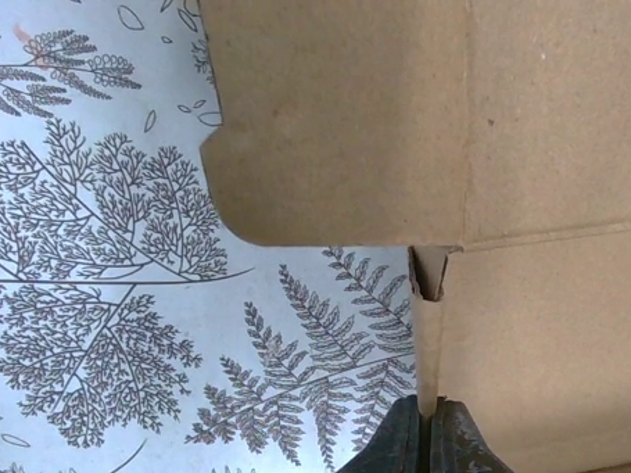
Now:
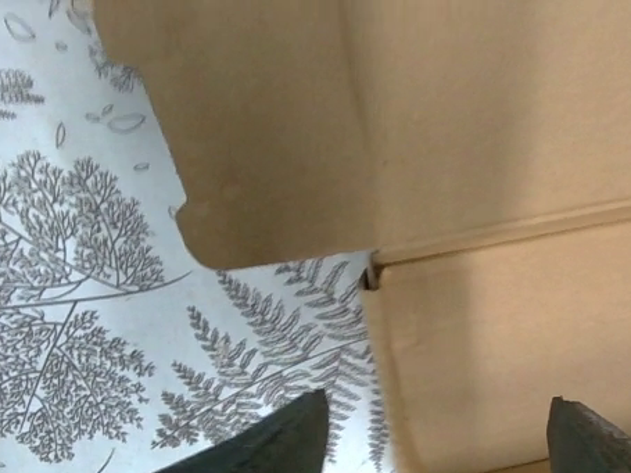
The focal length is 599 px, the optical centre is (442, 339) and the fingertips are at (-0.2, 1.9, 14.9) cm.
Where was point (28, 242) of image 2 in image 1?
[98, 219]
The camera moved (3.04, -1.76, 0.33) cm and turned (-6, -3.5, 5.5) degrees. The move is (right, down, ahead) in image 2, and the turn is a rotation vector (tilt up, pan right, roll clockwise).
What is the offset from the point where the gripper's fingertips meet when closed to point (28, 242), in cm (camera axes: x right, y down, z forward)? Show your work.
Match in image 1: (98, 219)
Lens distortion: small
With the camera's turn undone = (98, 219) rotated by (6, 3.5, -5.5) degrees = (125, 189)
Disparity in x = 125 − 28 = 97 px
Pixels from centre = 125 − 442 = -317 px
Depth = (focal length × move right − pixels from centre × move ahead) / disparity = (599 × 3.04 − (-317) × 0.33) / 97 = (1820.96 − (-104.61)) / 97 = 1925.57 / 97 = 19.9 cm
Right of the camera ≈ -14.0 cm
Down from the camera ≈ -3.3 cm
From the fingertips = (right, down, depth) − fingertips = (-14.0, -3.3, 19.9) − (-0.2, 1.9, 14.9) = (-13.8, -5.2, 5.0) cm
Would the fingertips close on that exact spot? no
